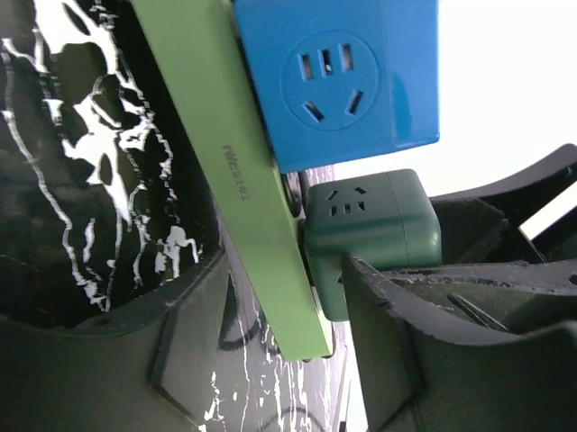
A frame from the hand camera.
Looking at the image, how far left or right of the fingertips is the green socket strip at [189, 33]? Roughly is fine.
0.03 meters left.
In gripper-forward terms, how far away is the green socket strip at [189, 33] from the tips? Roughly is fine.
0.03 meters.
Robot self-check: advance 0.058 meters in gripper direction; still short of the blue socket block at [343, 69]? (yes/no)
No.
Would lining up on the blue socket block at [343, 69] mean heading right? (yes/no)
Yes.
